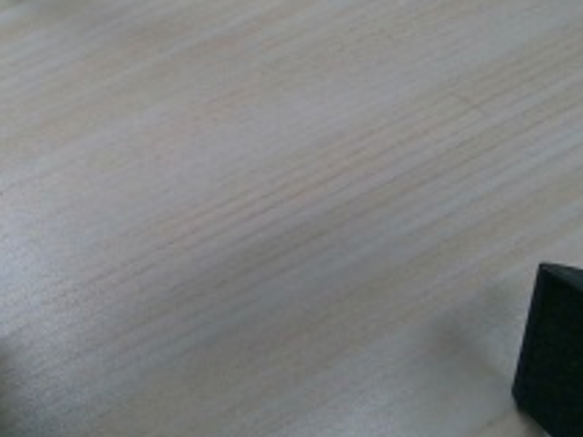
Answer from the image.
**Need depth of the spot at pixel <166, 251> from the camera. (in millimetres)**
Looks like 109 millimetres.

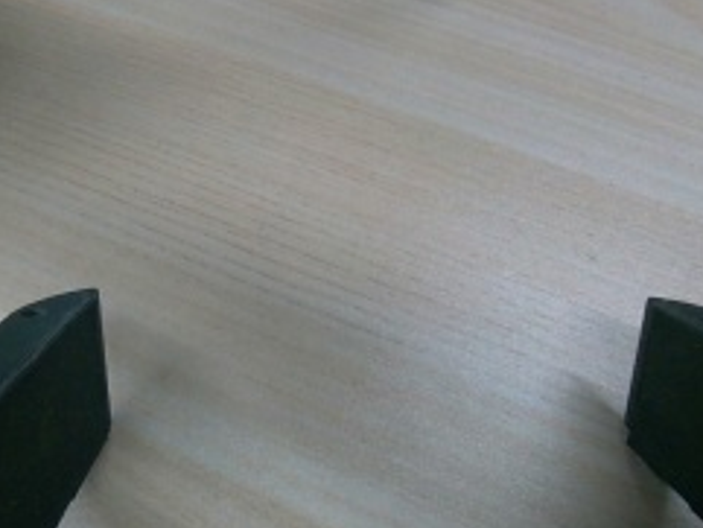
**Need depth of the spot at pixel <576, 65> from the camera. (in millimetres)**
Looks like 144 millimetres.

